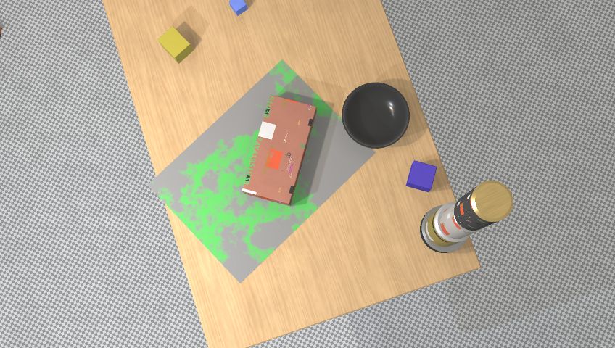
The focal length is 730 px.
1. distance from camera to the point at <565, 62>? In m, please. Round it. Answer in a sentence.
It's roughly 2.2 m from the lens.
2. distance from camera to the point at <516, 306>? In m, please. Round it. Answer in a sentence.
It's roughly 2.1 m from the lens.
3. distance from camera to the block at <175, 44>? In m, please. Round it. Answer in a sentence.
It's roughly 1.4 m from the lens.
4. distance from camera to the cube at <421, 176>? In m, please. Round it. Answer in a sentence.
It's roughly 1.3 m from the lens.
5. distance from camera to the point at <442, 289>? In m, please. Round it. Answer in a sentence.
It's roughly 2.1 m from the lens.
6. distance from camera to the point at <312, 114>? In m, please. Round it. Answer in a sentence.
It's roughly 1.3 m from the lens.
